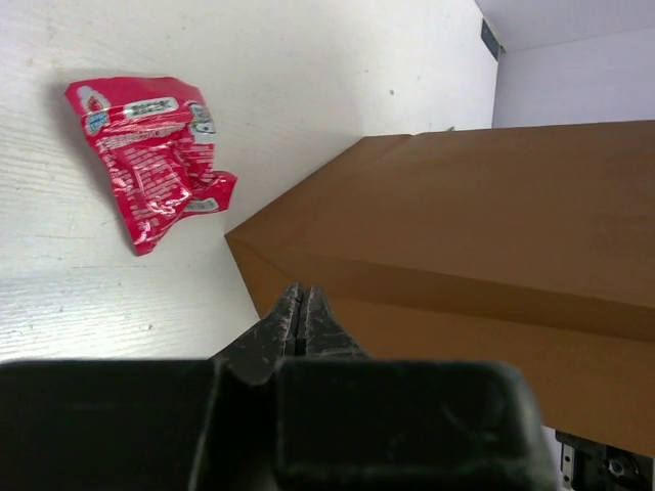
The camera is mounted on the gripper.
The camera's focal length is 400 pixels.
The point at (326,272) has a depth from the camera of 25.1 centimetres.
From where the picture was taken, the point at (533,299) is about 18.1 centimetres away.
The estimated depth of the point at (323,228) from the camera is 26.7 centimetres.
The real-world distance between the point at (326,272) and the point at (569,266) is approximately 13.0 centimetres.
